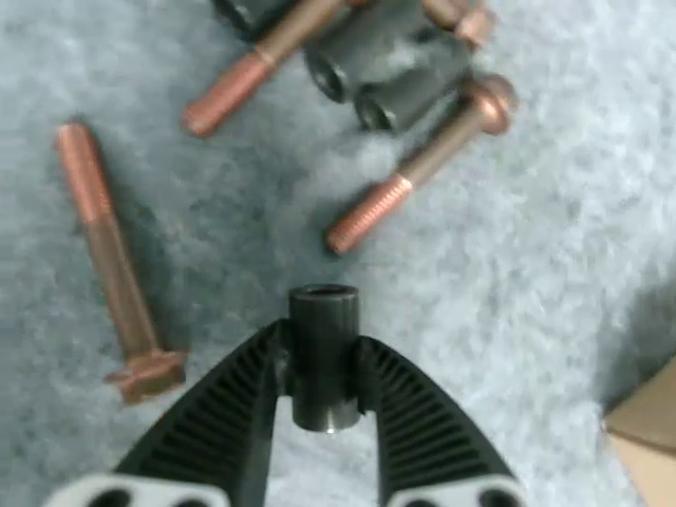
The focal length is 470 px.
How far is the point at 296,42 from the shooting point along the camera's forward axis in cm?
13.9

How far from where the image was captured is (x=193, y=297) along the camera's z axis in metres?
0.134

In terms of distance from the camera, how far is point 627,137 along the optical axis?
178 mm

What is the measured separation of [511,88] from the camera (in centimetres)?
15.6

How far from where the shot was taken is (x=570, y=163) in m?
0.171

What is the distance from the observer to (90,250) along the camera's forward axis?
0.402ft

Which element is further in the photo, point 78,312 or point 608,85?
point 608,85

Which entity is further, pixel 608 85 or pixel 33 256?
pixel 608 85

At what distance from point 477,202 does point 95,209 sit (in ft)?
0.375

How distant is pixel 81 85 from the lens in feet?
0.431

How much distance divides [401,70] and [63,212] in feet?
0.327

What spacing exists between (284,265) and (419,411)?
0.208 ft

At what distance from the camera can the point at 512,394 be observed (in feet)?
0.512

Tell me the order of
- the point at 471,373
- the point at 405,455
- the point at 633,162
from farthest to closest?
the point at 633,162 > the point at 471,373 > the point at 405,455

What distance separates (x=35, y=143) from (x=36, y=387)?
64mm

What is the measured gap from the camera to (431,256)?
0.153 m

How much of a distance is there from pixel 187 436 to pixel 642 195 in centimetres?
17.5

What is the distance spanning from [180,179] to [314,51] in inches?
2.10

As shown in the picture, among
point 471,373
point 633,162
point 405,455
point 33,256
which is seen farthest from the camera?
point 633,162

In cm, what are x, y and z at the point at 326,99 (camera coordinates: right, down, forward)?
(-0.8, -4.8, 14.9)

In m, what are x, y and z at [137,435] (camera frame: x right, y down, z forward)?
(-0.057, 0.048, 0.128)

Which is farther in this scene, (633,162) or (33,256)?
(633,162)

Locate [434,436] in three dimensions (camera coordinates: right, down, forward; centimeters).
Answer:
(1.5, 3.4, 8.9)
